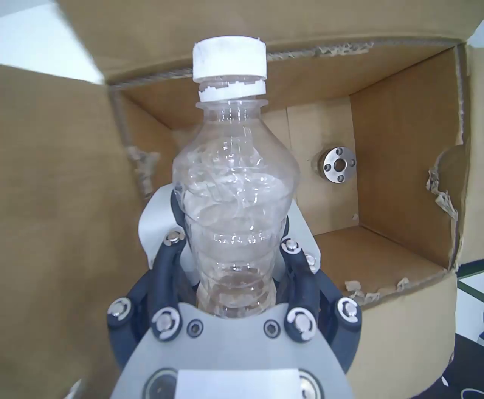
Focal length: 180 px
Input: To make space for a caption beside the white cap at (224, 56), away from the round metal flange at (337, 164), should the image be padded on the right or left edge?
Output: Left
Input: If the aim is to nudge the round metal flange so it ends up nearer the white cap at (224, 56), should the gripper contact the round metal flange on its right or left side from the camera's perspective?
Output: Right
